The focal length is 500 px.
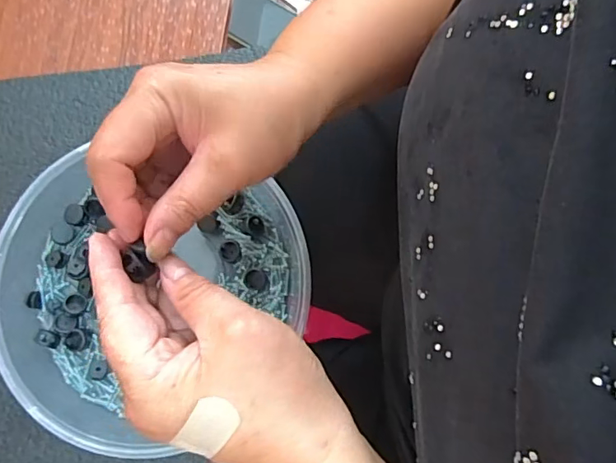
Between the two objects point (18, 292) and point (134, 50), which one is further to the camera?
point (134, 50)

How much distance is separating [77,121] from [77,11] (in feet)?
0.37

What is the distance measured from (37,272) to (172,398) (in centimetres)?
26.0

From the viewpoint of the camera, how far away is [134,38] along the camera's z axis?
449mm

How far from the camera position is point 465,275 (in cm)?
16.9

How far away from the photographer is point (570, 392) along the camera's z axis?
0.13 metres

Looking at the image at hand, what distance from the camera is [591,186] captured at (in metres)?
0.14

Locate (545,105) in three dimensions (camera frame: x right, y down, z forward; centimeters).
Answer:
(7.3, -3.9, 15.7)

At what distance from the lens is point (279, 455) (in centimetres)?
20.0

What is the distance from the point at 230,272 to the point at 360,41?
202mm

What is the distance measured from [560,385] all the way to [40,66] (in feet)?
1.59

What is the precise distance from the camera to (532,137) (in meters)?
0.16

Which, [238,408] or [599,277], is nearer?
[599,277]

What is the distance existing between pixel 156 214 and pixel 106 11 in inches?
12.57

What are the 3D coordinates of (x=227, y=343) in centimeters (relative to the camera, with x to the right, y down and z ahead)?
(-3.3, 4.5, 20.2)

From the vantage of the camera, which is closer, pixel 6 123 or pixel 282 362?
pixel 282 362

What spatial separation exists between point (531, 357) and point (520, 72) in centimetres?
9.1

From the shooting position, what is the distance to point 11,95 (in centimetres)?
43.5

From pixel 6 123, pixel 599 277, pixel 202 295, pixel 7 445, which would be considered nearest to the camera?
pixel 599 277

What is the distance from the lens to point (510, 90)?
16.5 cm

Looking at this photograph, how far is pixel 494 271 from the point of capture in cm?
16.0

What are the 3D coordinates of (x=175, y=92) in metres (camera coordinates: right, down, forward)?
(-0.059, -0.062, 0.219)

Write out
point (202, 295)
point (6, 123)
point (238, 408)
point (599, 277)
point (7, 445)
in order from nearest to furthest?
point (599, 277) → point (238, 408) → point (202, 295) → point (7, 445) → point (6, 123)
